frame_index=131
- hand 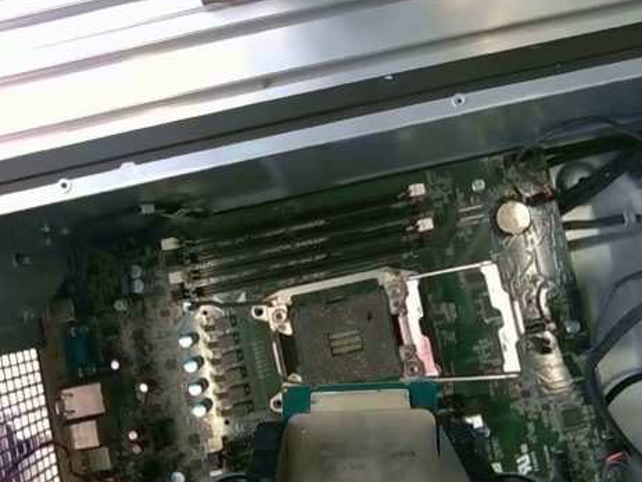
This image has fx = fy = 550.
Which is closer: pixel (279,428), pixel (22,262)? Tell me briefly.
Looks like pixel (279,428).
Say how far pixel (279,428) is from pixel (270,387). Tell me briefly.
My estimate is 18.1 cm.
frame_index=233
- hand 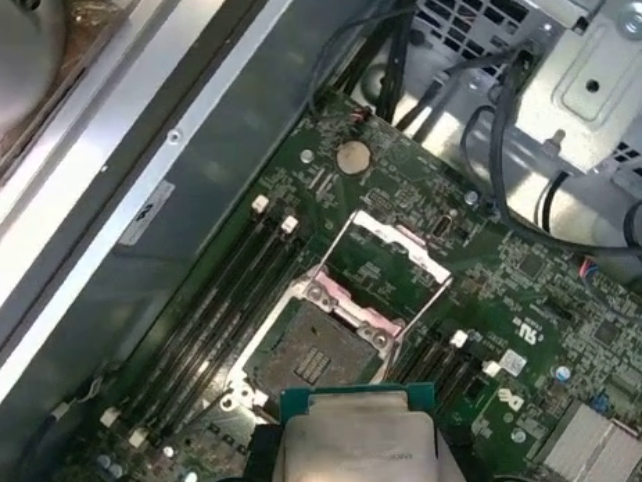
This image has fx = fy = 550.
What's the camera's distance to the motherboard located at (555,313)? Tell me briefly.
Roughly 31.6 cm from the viewpoint.
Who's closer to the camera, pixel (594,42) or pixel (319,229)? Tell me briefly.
Pixel (594,42).
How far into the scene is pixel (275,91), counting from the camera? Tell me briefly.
About 25.4 cm.
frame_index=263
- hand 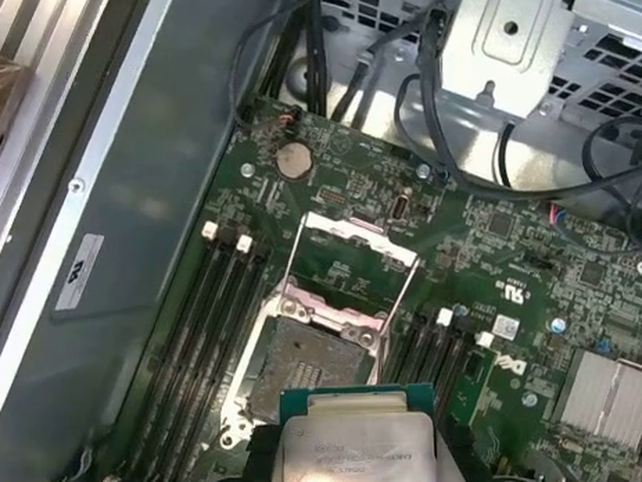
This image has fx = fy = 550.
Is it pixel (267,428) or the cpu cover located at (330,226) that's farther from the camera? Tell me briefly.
It's the cpu cover located at (330,226).
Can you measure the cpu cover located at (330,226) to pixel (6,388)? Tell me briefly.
~15.2 cm
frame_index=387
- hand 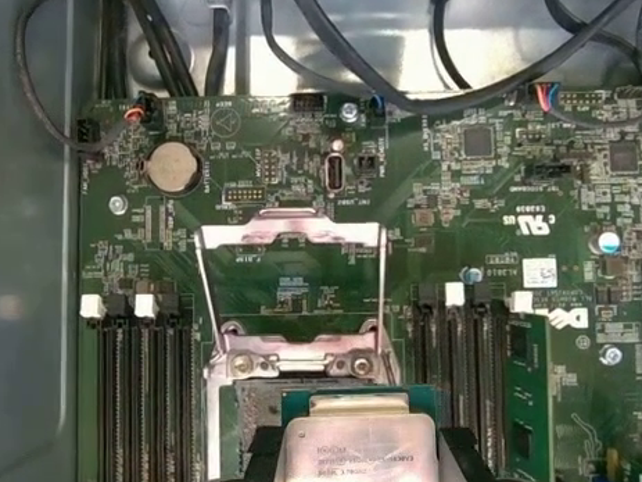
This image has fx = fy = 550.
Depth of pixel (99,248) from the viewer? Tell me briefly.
Estimated at 22.3 cm.
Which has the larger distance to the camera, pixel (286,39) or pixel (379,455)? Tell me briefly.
Pixel (286,39) is further away.
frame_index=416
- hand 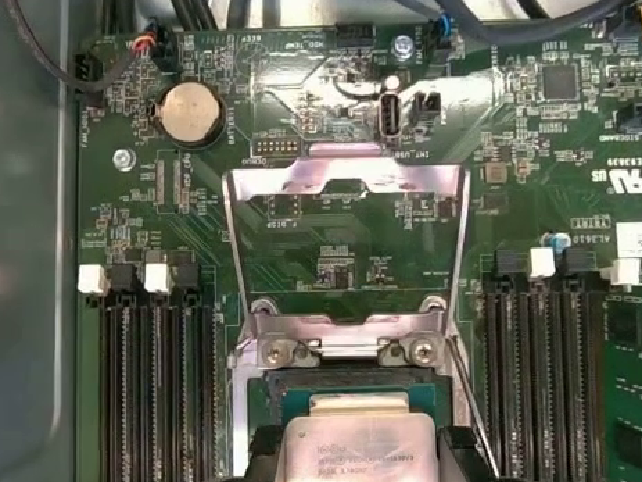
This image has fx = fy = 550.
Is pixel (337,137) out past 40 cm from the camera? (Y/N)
N
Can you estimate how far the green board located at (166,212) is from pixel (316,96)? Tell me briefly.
Roughly 6.3 cm in a straight line.
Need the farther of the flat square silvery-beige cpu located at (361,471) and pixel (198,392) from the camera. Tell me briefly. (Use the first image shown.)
Pixel (198,392), I'd say.
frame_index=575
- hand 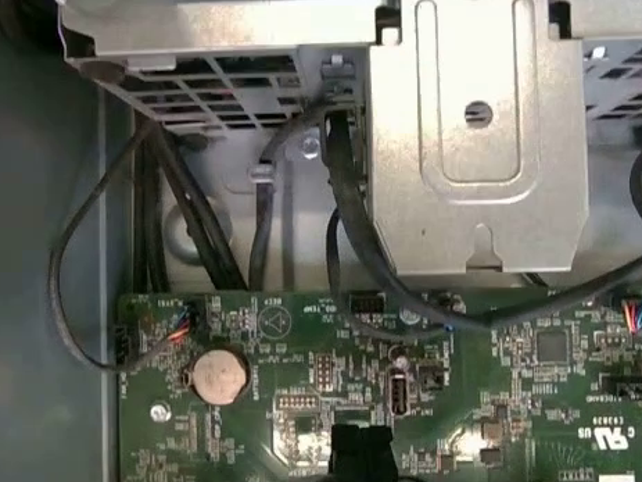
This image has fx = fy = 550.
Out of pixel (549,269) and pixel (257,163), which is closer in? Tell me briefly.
Pixel (549,269), it seems.
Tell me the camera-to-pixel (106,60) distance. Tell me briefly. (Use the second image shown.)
It's roughly 36.3 cm from the lens.
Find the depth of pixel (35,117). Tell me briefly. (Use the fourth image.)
Roughly 19.8 cm from the viewpoint.
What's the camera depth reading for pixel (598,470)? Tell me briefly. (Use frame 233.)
It's roughly 30.5 cm from the lens.
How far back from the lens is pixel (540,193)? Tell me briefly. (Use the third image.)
About 30.2 cm.
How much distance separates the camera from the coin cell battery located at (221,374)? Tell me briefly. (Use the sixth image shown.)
The coin cell battery located at (221,374) sits about 20.1 cm away.
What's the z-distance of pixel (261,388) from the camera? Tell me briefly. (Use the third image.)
Looks like 30.7 cm.
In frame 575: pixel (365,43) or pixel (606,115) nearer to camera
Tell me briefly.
Pixel (365,43).
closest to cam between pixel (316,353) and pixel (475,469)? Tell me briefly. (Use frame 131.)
The closer one is pixel (475,469).
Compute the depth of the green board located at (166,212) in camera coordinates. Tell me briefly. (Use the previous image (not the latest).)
It's 18.4 cm away.
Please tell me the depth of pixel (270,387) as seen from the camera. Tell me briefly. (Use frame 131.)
Somewhere near 32.8 cm.
